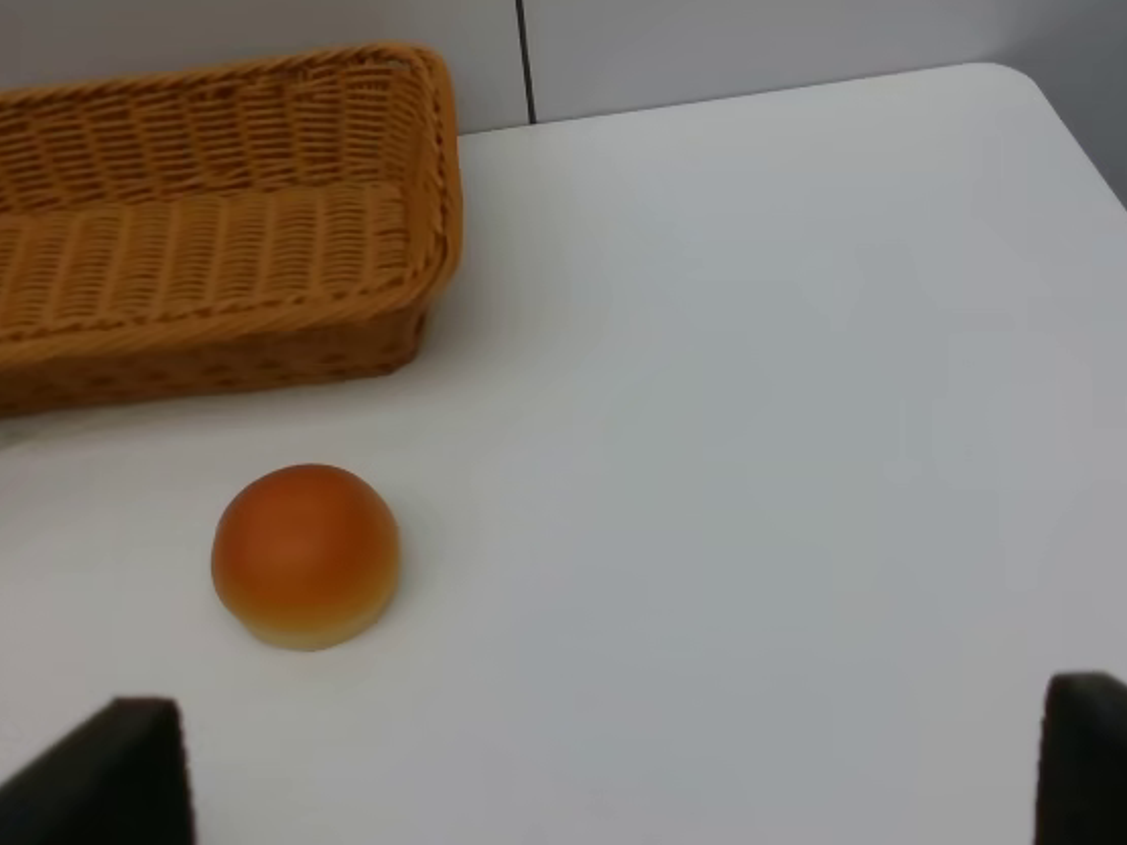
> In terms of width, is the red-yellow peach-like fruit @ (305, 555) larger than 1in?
yes
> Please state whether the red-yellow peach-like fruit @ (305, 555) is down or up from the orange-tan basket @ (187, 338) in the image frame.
down
